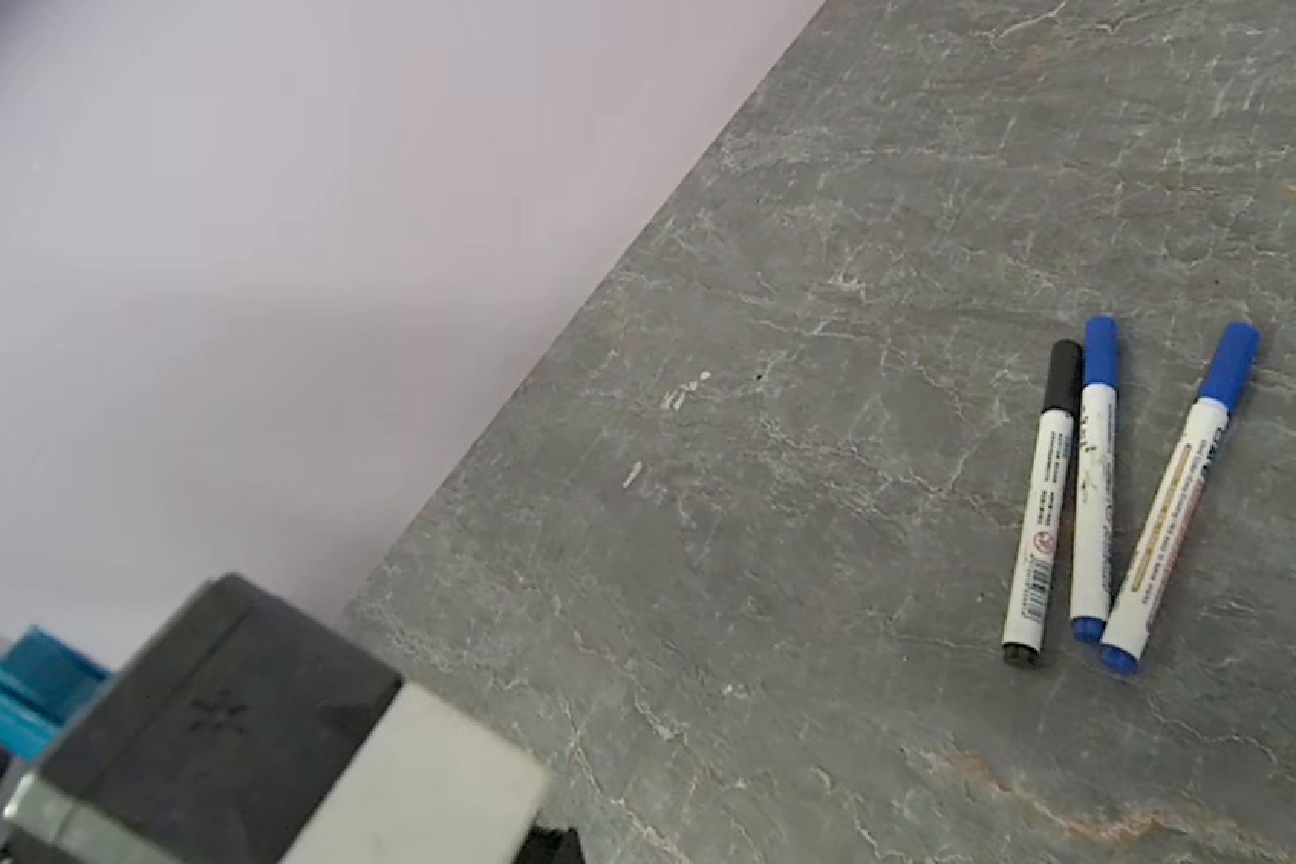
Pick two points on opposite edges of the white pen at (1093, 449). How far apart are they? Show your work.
Actual span ≈ 13.6 cm
Edge pixels: (1090, 643), (1096, 317)
Span in the image = sqrt((1096 - 1090)^2 + (643 - 317)^2) = 326 px
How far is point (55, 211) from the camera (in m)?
0.584
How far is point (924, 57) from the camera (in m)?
0.642
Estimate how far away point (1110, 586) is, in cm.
39.5
